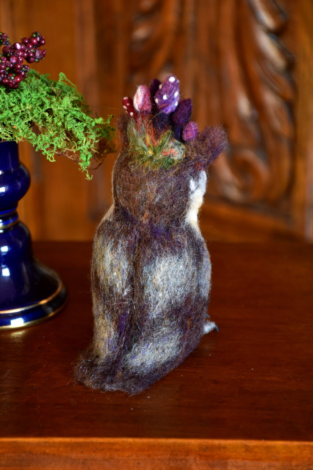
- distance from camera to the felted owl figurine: 46.3 centimetres
